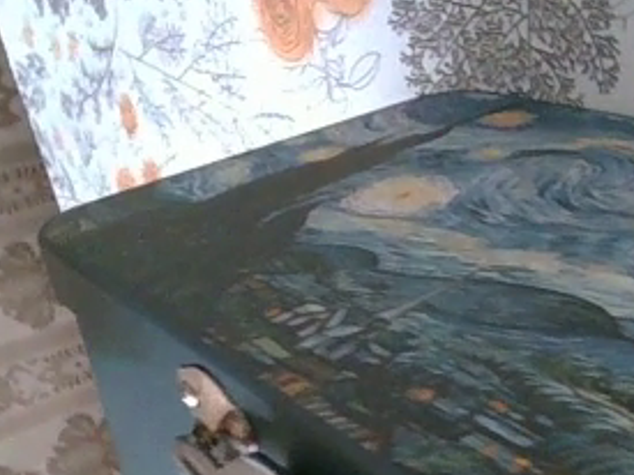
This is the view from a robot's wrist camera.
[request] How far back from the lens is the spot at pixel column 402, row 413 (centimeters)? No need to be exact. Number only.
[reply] 11
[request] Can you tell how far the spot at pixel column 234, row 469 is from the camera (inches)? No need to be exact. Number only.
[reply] 5
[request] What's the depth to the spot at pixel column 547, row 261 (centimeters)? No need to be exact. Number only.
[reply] 15
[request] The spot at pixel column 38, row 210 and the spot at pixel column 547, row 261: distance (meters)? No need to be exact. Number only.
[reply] 0.62
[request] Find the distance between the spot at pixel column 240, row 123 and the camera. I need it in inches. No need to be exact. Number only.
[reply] 15
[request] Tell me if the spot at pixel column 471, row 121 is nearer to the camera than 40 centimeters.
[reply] Yes
